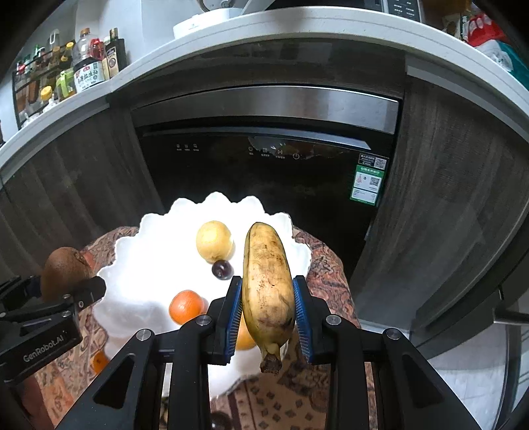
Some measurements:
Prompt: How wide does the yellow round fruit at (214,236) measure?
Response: approx. 5.1 cm

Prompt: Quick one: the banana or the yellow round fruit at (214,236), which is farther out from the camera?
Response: the yellow round fruit

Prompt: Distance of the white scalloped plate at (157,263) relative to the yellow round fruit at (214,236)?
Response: approx. 11.1 cm

